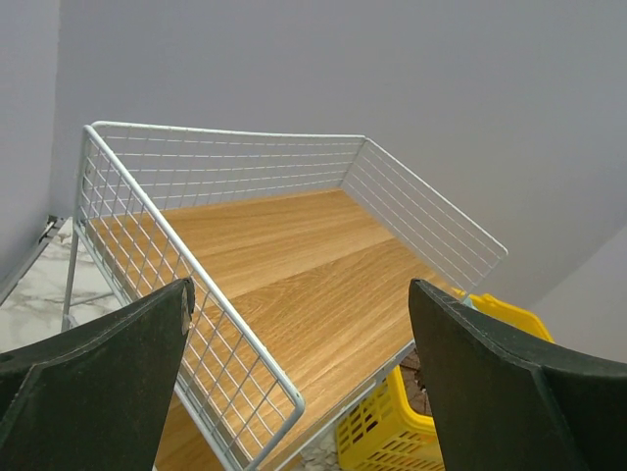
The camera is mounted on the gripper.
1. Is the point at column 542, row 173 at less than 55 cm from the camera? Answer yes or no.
No.
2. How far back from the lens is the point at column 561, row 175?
80.1 cm.
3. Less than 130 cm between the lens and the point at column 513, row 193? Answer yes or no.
Yes.
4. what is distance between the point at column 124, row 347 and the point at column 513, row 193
87.8 cm.
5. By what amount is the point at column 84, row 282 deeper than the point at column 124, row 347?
58.5 cm.
